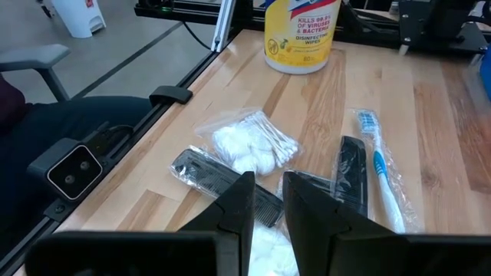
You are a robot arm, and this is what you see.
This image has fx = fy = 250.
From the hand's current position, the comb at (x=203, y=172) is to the left.
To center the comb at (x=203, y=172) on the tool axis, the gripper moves 52 mm to the left and 63 mm down.
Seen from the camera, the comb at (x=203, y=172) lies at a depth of 249 mm.
